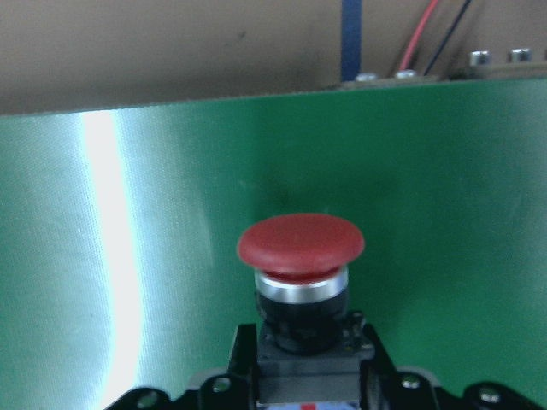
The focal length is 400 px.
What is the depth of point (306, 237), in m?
0.133
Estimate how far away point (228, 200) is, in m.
0.158
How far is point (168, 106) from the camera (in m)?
0.148
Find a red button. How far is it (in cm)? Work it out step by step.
Pixel: (295, 247)
Edge pixels: (238, 247), (363, 247)
Apparent size = 363 - 238 = 125 px
Actual size ≈ 4.2 cm
Depth = focal length · actual size / apparent size = 400 · 4.2 / 125 = 13.4 cm
